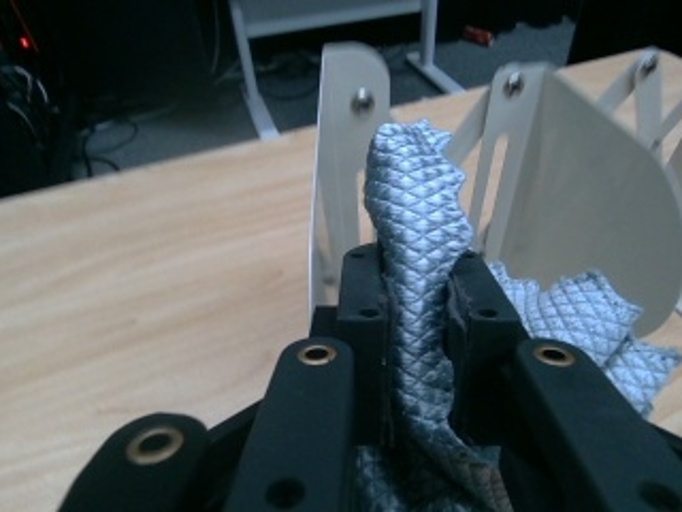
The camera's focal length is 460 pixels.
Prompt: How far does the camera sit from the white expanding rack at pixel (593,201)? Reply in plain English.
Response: That's 20.2 cm.

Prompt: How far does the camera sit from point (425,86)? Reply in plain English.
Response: That's 180.2 cm.

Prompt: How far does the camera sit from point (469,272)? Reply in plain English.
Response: That's 9.3 cm.

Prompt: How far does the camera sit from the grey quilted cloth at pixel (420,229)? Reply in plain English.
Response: That's 9.7 cm.

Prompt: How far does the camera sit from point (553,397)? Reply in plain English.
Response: That's 6.1 cm.

